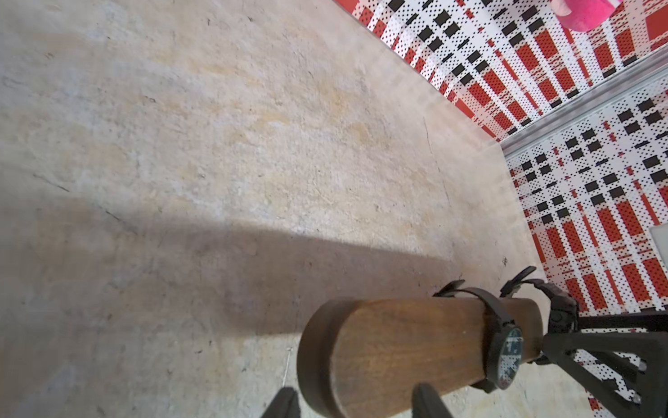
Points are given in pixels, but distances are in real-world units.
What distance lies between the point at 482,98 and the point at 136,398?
2.421 ft

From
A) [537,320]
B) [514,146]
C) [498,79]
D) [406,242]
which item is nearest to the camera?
[537,320]

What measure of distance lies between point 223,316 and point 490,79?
66.7 cm

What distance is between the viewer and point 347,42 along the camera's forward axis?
0.404 m

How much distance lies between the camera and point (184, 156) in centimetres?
19.9

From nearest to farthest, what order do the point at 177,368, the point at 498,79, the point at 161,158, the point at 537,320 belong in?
1. the point at 177,368
2. the point at 161,158
3. the point at 537,320
4. the point at 498,79

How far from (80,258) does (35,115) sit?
69 millimetres

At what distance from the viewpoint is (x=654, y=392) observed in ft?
0.567

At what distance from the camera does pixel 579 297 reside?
0.612 m

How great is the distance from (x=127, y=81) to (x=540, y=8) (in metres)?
0.616

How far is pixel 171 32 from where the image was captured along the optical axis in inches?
9.05

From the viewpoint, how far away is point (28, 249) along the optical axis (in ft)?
0.449

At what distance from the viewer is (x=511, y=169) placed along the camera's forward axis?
0.784 m

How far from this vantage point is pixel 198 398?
151mm

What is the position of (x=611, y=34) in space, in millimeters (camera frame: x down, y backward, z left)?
(-301, -547, -515)

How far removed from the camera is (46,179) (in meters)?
0.151

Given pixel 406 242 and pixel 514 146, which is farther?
pixel 514 146

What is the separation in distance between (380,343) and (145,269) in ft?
0.404

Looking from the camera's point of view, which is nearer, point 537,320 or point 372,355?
point 372,355

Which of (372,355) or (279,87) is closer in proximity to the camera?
(372,355)

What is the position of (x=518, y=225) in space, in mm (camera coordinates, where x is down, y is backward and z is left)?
(32, -599, -381)

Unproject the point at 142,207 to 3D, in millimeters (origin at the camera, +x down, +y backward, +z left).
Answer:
(0, -171, 102)

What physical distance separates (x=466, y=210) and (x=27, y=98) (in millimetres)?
460
